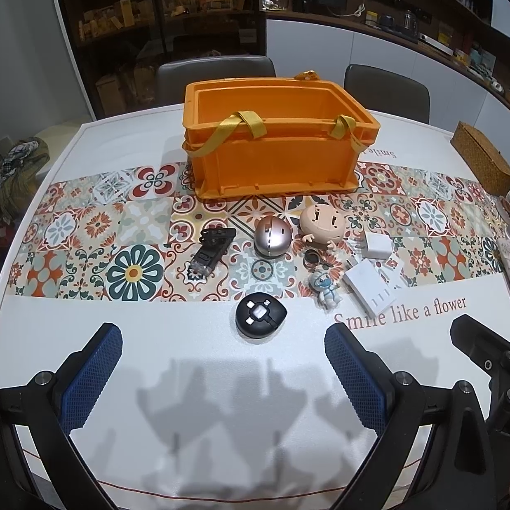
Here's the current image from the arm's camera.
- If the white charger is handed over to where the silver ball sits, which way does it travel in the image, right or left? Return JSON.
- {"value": "left"}
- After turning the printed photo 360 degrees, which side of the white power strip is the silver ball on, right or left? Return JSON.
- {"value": "left"}
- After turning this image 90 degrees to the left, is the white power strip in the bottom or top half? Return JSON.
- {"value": "top"}
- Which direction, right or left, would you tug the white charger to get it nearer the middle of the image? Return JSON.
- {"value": "left"}
